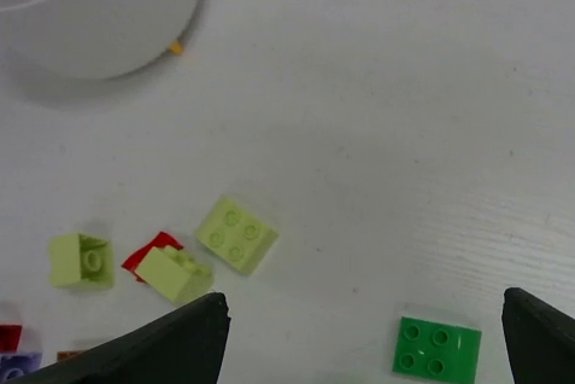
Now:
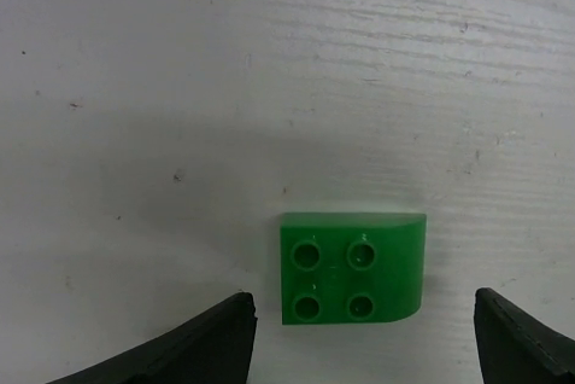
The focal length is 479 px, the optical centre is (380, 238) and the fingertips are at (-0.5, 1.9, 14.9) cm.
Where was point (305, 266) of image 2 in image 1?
[410, 337]
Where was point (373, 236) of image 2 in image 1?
[448, 329]
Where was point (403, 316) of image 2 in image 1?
out of view
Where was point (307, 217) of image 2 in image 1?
[417, 319]
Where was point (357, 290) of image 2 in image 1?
[435, 356]
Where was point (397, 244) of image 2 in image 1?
[461, 338]
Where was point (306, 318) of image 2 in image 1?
[406, 367]
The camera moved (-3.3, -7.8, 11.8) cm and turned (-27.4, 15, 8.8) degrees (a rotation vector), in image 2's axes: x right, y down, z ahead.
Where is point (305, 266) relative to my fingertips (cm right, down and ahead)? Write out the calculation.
Same point in image 1: (410, 337)
Lens distortion: small
Corrected for the turn = (410, 337) rotated by (27.4, -15, -8.8) degrees = (278, 107)
Shift in y = 107 - 266 = -159 px
Pixels from centre = 107 - 238 = -131 px
Depth = (focal length × move down - pixels from centre × move ahead) / shift = (479 × (-7.8) - (-131) × 11.8) / (-159) = (-3736.2 - (-1545.8)) / (-159) = -2190.4 / (-159) = 13.8 cm
Right of the camera = (x - centre x) × depth / focal length = (305 - 380) × 13.8 / 479 = -2.2 cm
Down from the camera = (y - centre y) × depth / focal length = (266 - 238) × 13.8 / 479 = 0.8 cm
Offset = (right, down, depth) - fingertips = (-2.2, 0.8, 13.8) - (-0.5, 1.9, 14.9) = (-1.7, -1.1, -1.1) cm
Between the fingers? maybe
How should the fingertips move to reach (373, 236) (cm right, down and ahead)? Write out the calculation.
Same point in image 1: (448, 329)
Lens distortion: small
Corrected for the turn = (448, 329) rotated by (27.4, -15, -8.8) degrees = (315, 93)
Shift in y = 93 - 236 = -143 px
Pixels from centre = 93 - 238 = -145 px
Depth = (focal length × move down - pixels from centre × move ahead) / shift = (479 × (-7.8) - (-145) × 11.8) / (-143) = (-3736.2 - (-1711)) / (-143) = -2025.2 / (-143) = 14.2 cm
Right of the camera = (x - centre x) × depth / focal length = (373 - 380) × 14.2 / 479 = -0.2 cm
Down from the camera = (y - centre y) × depth / focal length = (236 - 238) × 14.2 / 479 = -0.1 cm
Offset = (right, down, depth) - fingertips = (-0.2, -0.1, 14.2) - (-0.5, 1.9, 14.9) = (0.3, -2.0, -0.7) cm
Between the fingers? no
